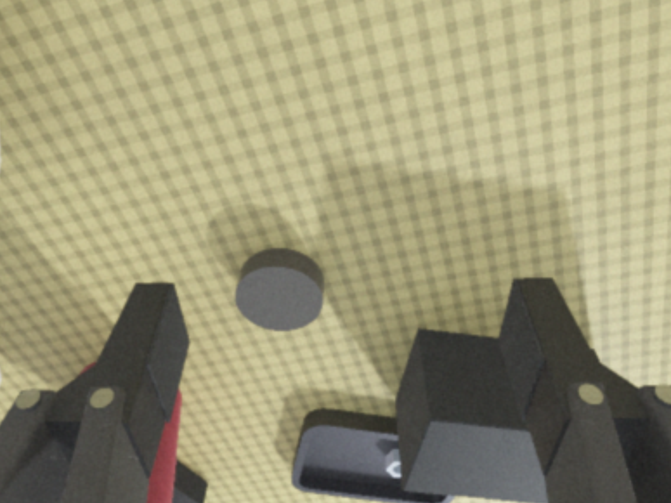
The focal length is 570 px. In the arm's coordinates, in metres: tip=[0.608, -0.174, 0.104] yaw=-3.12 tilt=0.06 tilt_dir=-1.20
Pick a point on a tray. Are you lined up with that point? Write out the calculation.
Tray: at (352, 458)
Going straight down, the gripper lands at: (345, 140)
Error right in the image ≈ 0.003 m
Error up in the image ≈ -0.221 m
Image right, in the arm's axes = (cos(yaw), sin(yaw)) = (cos(-3.12), sin(-3.12)) = (-1.000, -0.022)
Image up, in the arm's axes = (-sin(yaw), cos(yaw)) = (0.022, -1.000)
Move = error right × image right + error up × image up = 0.003 × (-1.000, -0.022) + (-0.221) × (0.022, -1.000) = (-0.008, 0.221) m
Goal = tip + move = (0.608, -0.174) + (-0.008, 0.221) = (0.600, 0.047) m
Distance to move = √((-0.008)² + 0.221²) = 0.221 m
Lined up (within 0.02 m)? 0.221 ≥ 0.02, so no
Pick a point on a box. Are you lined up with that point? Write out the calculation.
Box: at (463, 422)
Going straight down, the gripper lands at: (345, 140)
Error right in the image ≈ 0.051 m
Error up in the image ≈ -0.110 m
Image right, in the arm's axes = (cos(yaw), sin(yaw)) = (cos(-3.12), sin(-3.12)) = (-1.000, -0.022)
Image up, in the arm's axes = (-sin(yaw), cos(yaw)) = (0.022, -1.000)
Move = error right × image right + error up × image up = 0.051 × (-1.000, -0.022) + (-0.110) × (0.022, -1.000) = (-0.053, 0.109) m
Goal = tip + move = (0.608, -0.174) + (-0.053, 0.109) = (0.555, -0.065) m
Distance to move = √((-0.053)² + 0.109²) = 0.121 m
Lined up (within 0.02 m)? 0.121 ≥ 0.02, so no
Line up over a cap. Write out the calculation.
Cap: at (280, 290)
Going straight down, the gripper lands at: (345, 140)
Error right in the image ≈ -0.031 m
Error up in the image ≈ -0.070 m
Image right, in the arm's axes = (cos(yaw), sin(yaw)) = (cos(-3.12), sin(-3.12)) = (-1.000, -0.022)
Image up, in the arm's axes = (-sin(yaw), cos(yaw)) = (0.022, -1.000)
Move = error right × image right + error up × image up = -0.031 × (-1.000, -0.022) + (-0.070) × (0.022, -1.000) = (0.029, 0.071) m
Goal = tip + move = (0.608, -0.174) + (0.029, 0.071) = (0.637, -0.103) m
Distance to move = √(0.029² + 0.071²) = 0.077 m
Already lined up (within 0.02 m)? 0.077 ≥ 0.02, so no
